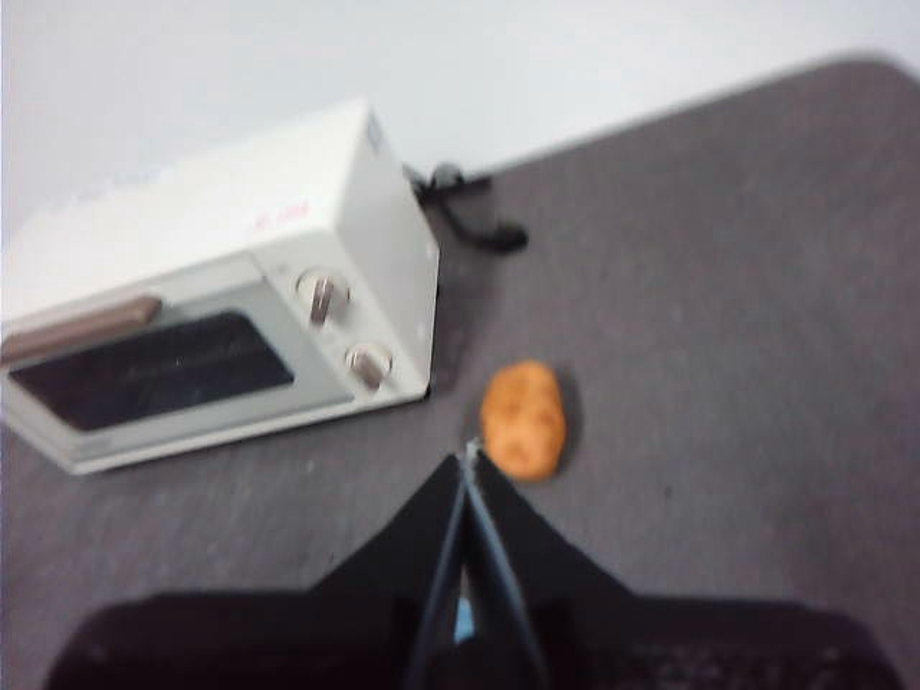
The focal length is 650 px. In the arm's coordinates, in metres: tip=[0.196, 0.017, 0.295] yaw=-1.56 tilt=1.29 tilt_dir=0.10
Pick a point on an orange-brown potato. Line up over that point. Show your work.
Orange-brown potato: at (522, 416)
Going straight down, the gripper lands: below the image
Gap right in the image ≈ -0.028 m
Gap up in the image ≈ 0.235 m
Image right, in the arm's axes = (cos(yaw), sin(yaw)) = (cos(-1.56), sin(-1.56)) = (0.011, -1.000)
Image up, in the arm's axes = (-sin(yaw), cos(yaw)) = (1.000, 0.011)
Move = gap right × image right + gap up × image up = -0.028 × (0.011, -1.000) + 0.235 × (1.000, 0.011) = (0.235, 0.031) m
New position = tip + move = (0.196, 0.017) + (0.235, 0.031) = (0.431, 0.048) m
Distance to move = √(0.235² + 0.031²) = 0.237 m
Lined up already (within 0.02 m)? 0.237 ≥ 0.02, so no
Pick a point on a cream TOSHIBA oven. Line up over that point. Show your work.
Cream TOSHIBA oven: at (237, 291)
Going straight down, the gripper lands: below the image
Gap right in the image ≈ -0.202 m
Gap up in the image ≈ 0.293 m
Image right, in the arm's axes = (cos(yaw), sin(yaw)) = (cos(-1.56), sin(-1.56)) = (0.011, -1.000)
Image up, in the arm's axes = (-sin(yaw), cos(yaw)) = (1.000, 0.011)
Move = gap right × image right + gap up × image up = -0.202 × (0.011, -1.000) + 0.293 × (1.000, 0.011) = (0.291, 0.205) m
New position = tip + move = (0.196, 0.017) + (0.291, 0.205) = (0.487, 0.222) m
Distance to move = √(0.291² + 0.205²) = 0.356 m
Lined up already (within 0.02 m)? 0.356 ≥ 0.02, so no
